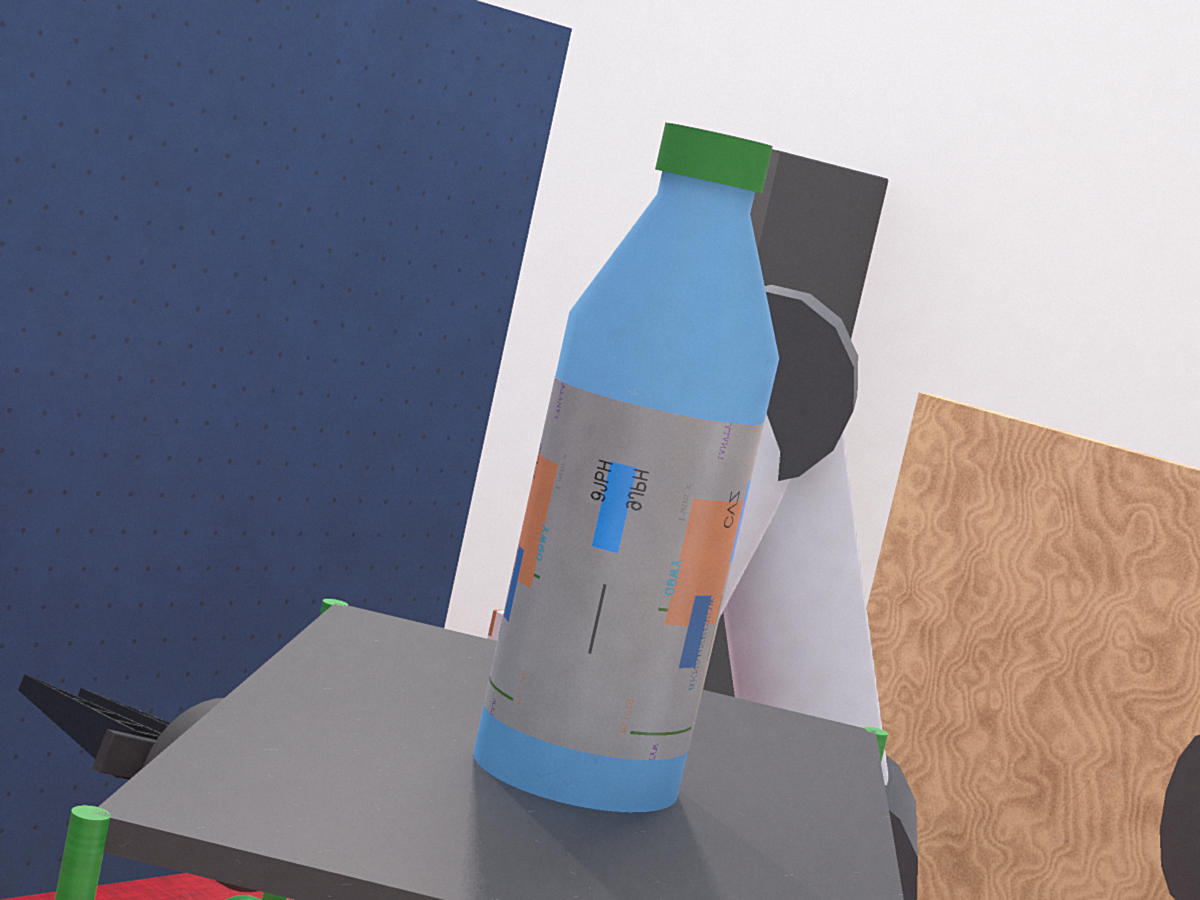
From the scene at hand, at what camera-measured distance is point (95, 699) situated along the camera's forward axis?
40.17 inches

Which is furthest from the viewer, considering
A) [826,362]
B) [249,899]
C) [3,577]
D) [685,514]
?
[3,577]

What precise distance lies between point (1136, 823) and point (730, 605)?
740 mm

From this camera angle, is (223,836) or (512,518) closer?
(223,836)

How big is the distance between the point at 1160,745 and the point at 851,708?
699mm

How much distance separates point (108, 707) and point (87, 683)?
50.6 centimetres

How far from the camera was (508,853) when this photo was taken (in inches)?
19.77

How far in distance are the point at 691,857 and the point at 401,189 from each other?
44.54 inches

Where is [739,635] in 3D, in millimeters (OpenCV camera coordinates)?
(64, 85, 944)

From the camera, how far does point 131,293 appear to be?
1.44 metres

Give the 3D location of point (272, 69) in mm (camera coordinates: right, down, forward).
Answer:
(-237, -275, 1483)

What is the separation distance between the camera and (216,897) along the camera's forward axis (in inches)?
47.09

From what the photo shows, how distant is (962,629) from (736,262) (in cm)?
117.0

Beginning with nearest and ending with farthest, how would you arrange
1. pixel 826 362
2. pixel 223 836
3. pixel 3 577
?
1. pixel 223 836
2. pixel 826 362
3. pixel 3 577

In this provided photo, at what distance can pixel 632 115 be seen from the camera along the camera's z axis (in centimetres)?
435.3

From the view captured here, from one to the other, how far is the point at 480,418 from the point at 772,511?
0.84 metres

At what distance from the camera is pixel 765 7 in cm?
419.6

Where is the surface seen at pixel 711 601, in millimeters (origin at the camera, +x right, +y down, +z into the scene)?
(30, 41, 557)

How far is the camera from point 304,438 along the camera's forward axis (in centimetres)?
159.4

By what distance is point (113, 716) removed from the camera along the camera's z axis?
0.95m

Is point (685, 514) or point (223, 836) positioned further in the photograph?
point (685, 514)

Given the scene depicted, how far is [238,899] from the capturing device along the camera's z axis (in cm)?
109.8

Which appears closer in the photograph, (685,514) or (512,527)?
(685,514)
